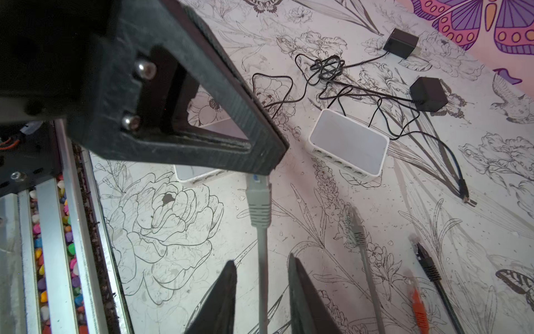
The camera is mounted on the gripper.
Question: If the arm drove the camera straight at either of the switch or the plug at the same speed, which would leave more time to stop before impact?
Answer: The switch.

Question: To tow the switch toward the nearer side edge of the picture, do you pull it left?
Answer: No.

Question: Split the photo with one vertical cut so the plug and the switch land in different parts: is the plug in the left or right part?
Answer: Left.

